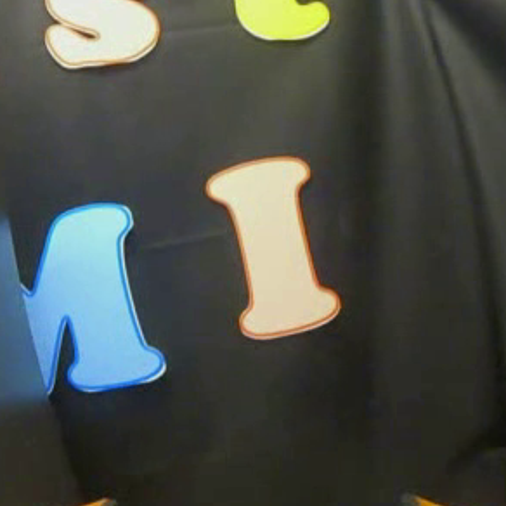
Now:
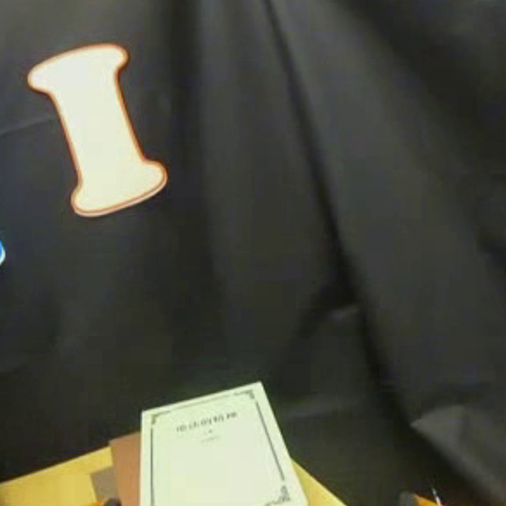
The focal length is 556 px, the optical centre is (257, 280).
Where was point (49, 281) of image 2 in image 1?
[207, 397]
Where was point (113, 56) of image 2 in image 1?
[296, 171]
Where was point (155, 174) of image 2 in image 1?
[328, 302]
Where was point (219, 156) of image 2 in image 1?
[395, 287]
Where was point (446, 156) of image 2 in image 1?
out of view
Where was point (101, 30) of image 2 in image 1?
[284, 139]
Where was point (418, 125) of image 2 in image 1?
out of view
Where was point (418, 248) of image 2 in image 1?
out of view
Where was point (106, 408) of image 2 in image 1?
out of view
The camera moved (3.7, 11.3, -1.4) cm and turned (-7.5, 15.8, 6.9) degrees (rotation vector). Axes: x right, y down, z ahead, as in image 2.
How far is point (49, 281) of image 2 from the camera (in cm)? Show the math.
Match in image 1: (207, 397)
Lens distortion: too large to triangulate
Depth by eye ≈ 81.8 cm
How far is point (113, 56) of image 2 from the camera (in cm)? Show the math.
Match in image 1: (296, 171)
Lens distortion: too large to triangulate
Depth by eye ≈ 83.2 cm
